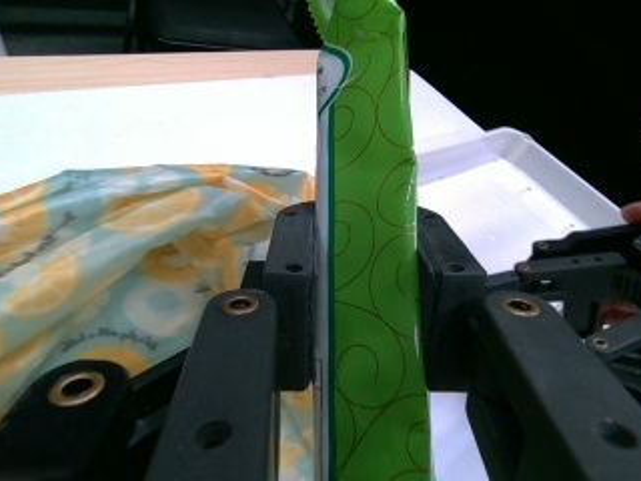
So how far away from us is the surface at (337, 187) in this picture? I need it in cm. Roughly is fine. 9 centimeters.
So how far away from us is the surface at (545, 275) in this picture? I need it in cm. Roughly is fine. 20 centimeters.
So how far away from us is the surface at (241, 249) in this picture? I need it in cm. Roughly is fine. 25 centimeters.
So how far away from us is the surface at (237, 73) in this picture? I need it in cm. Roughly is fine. 52 centimeters.
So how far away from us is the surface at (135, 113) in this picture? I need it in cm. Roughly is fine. 39 centimeters.
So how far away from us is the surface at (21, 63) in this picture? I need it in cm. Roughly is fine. 42 centimeters.
